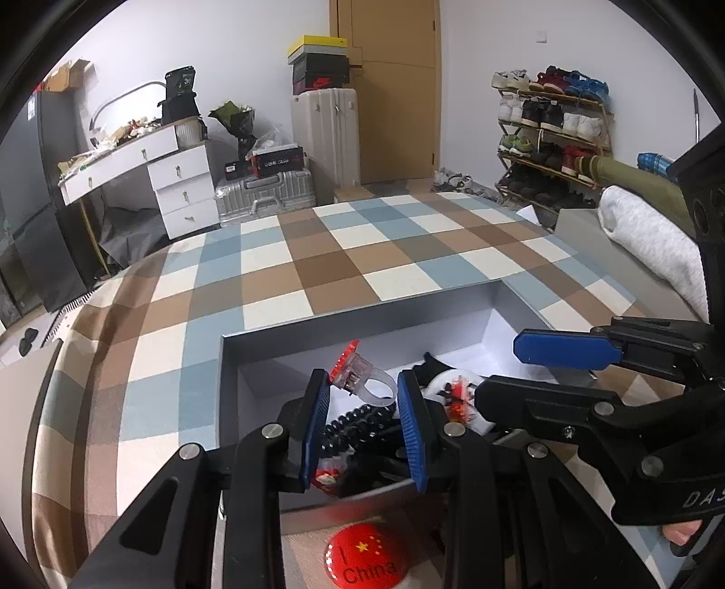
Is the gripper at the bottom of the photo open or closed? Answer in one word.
Open
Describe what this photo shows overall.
A gripper with blue pads reaches over an open grey box of small items on a checked tablecloth, with a red round badge in front of it. A second black gripper comes in from the right. Behind the table are a white desk with drawers, suitcases, a door and a rack full of shoes.
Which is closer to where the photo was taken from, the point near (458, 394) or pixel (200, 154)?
the point near (458, 394)
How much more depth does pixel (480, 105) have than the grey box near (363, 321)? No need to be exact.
1.30 m
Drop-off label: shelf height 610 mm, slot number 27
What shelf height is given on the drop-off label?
The shelf height is 610 mm.
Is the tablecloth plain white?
No, it's checked.
